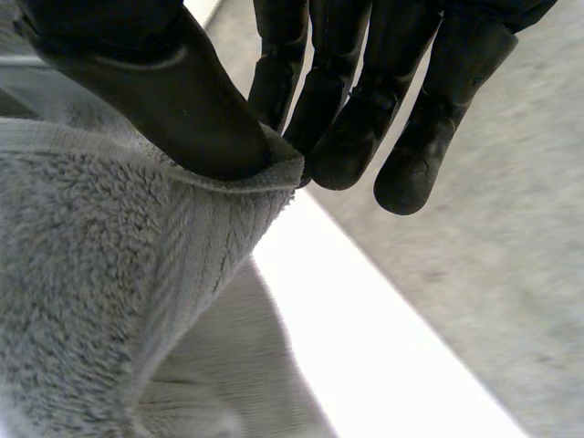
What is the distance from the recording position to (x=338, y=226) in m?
0.725

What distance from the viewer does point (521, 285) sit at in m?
0.579

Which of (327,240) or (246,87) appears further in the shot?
(246,87)

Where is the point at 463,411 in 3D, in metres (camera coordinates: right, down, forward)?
(0.255, 0.285, 0.520)

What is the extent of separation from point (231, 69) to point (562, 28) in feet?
2.121

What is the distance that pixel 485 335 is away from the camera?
0.607 meters

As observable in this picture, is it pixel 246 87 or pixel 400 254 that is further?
pixel 246 87

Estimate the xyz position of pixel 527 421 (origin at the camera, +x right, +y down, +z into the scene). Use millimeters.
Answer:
(388, 333, 579)

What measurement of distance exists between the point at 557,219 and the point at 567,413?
0.302 metres

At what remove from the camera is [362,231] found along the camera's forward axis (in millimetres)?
711

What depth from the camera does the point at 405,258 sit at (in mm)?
671

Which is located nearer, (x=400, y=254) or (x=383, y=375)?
(x=383, y=375)

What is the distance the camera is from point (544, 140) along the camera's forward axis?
0.560 meters

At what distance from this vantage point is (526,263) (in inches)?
22.65

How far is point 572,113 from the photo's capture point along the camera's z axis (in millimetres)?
542

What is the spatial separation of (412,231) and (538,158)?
0.749 ft

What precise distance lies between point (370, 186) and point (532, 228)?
10.91 inches

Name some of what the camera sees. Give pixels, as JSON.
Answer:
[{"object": "towel", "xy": [138, 275]}]
